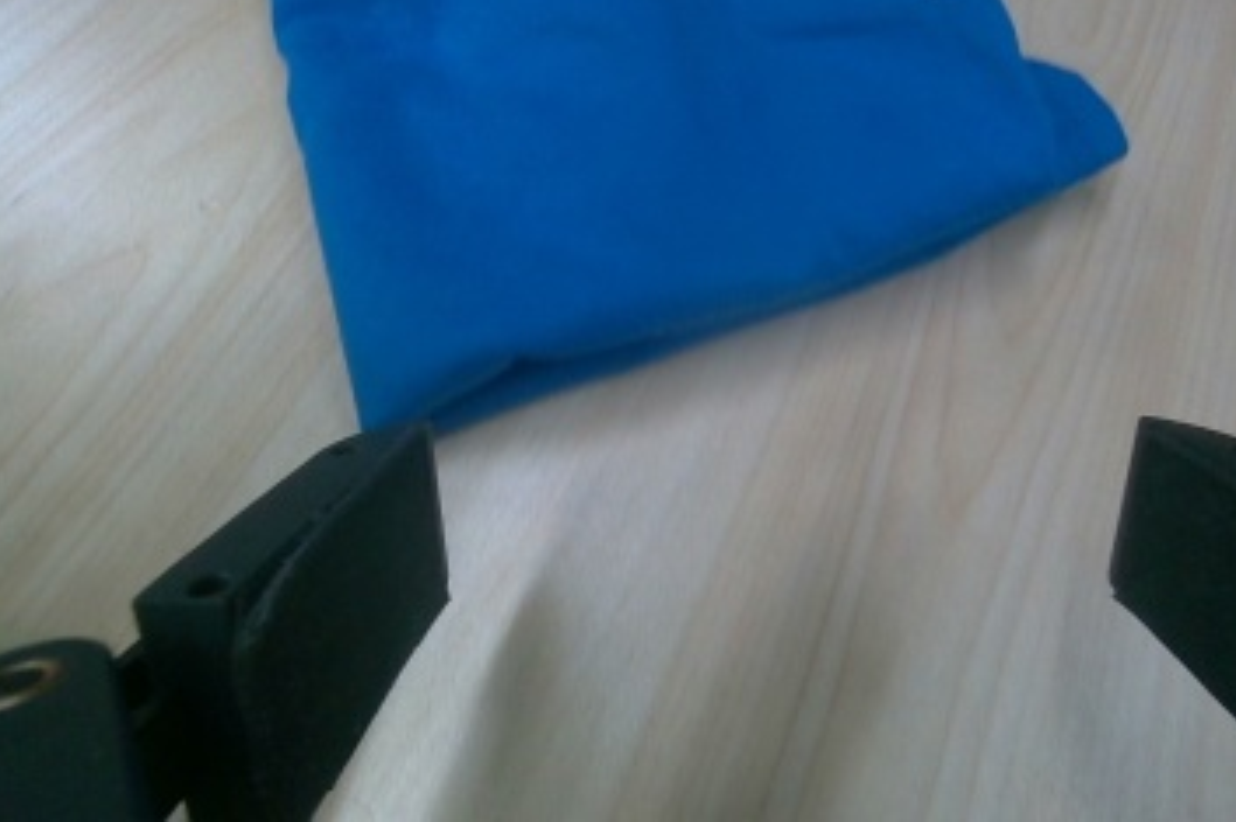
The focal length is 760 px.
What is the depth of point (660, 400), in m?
0.144
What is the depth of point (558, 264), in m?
0.140
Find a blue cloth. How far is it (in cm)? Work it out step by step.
Location: (625, 162)
Edges: (316, 204), (1027, 204)
Apparent size = 1027 - 316 = 711 px
True size: about 14.2 cm
Depth = focal length * true size / apparent size = 760 * 14.2 / 711 = 15.2 cm
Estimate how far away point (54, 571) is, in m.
0.124
